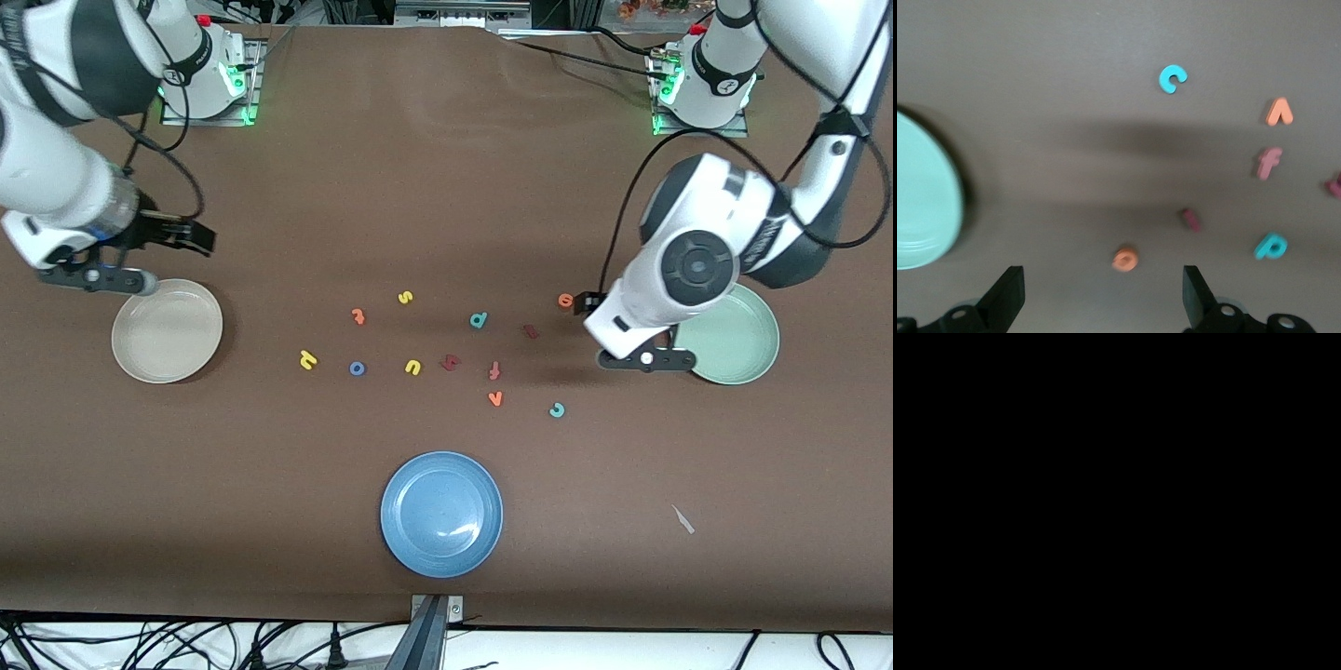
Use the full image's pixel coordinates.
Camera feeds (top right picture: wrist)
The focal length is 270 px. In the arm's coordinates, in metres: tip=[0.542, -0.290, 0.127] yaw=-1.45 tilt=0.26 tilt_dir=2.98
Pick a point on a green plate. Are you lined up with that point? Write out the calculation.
Green plate: at (921, 201)
Spot straight below the gripper: (1120, 185)
Error right in the picture: about -0.228 m
Error up in the picture: about -0.019 m
Picture right, in the arm's axes = (cos(yaw), sin(yaw)) = (cos(-1.45), sin(-1.45)) = (0.121, -0.993)
Picture up, in the arm's axes = (-sin(yaw), cos(yaw)) = (0.993, 0.121)
Move = error right * picture right + error up * picture up = -0.228 * (0.121, -0.993) + (-0.019) * (0.993, 0.121) = (-0.046, 0.224) m
Goal = tip + move = (0.542, -0.290) + (-0.046, 0.224) = (0.496, -0.066) m
Length of the move = sqrt((-0.046)^2 + 0.224^2) = 0.229 m
Lined up (within 0.02 m)? 0.229 >= 0.02, so no
